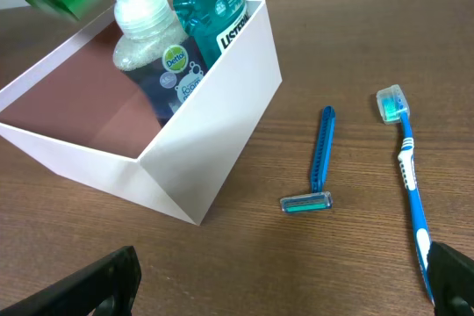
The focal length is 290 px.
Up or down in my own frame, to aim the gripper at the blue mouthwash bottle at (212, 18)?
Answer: Move up.
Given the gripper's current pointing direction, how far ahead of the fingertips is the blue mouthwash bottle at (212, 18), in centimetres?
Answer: Looks like 17.6 centimetres.
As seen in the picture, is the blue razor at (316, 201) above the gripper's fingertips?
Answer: Yes.
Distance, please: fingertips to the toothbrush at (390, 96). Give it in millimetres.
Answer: Something like 219 millimetres.
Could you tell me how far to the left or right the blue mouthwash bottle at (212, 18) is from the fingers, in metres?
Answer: About 0.051 metres to the left, I think.
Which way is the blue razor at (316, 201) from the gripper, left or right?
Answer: It's right for the blue razor at (316, 201).
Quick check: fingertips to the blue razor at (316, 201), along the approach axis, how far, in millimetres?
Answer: 111 millimetres from the fingertips.
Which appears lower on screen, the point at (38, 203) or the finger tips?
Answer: In the photo, the finger tips appear lower than the point at (38, 203).
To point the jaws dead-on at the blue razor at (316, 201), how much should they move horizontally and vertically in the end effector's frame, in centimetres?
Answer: The gripper should go 3.0 centimetres to the right and 4.9 centimetres down.
